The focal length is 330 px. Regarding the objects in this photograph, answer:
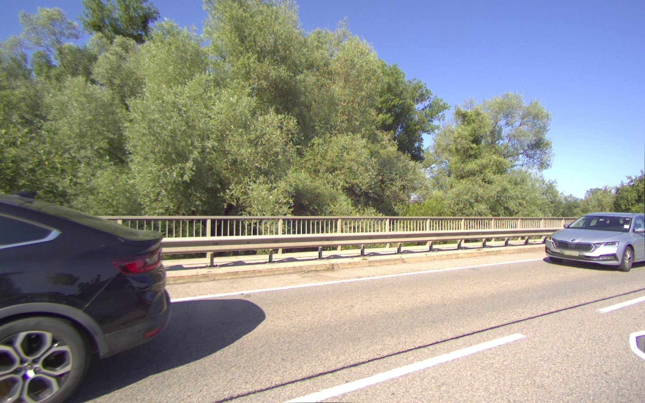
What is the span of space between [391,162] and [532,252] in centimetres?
1249

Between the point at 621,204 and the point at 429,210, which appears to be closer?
the point at 429,210

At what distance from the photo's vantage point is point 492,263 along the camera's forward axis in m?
9.22

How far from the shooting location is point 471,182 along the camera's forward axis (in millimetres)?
25008

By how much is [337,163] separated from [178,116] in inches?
372

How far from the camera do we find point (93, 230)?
104 inches

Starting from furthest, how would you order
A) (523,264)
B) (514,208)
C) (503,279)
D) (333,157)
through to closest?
1. (514,208)
2. (333,157)
3. (523,264)
4. (503,279)

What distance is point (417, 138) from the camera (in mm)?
67497

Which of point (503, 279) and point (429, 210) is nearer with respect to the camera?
point (503, 279)

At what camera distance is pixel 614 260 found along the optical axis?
8455mm

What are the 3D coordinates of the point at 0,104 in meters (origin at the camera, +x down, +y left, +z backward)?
(-2.42, 8.25, -8.41)

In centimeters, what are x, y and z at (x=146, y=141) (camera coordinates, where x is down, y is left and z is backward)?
(-185, 553, -1027)

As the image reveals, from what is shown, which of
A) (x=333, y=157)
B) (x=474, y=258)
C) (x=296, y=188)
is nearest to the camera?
(x=474, y=258)

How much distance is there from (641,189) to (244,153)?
38.3 m

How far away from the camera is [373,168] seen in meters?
20.3

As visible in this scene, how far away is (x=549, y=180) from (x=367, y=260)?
31.4 meters

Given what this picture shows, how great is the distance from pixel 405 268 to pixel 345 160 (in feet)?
32.2

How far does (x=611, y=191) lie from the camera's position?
32582 millimetres

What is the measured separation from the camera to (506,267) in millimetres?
8629

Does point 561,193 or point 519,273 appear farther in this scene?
point 561,193

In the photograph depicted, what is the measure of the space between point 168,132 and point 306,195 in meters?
7.96

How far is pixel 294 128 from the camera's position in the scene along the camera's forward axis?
496 inches

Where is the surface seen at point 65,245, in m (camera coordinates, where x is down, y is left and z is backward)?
(0.30, 1.92, -2.45)
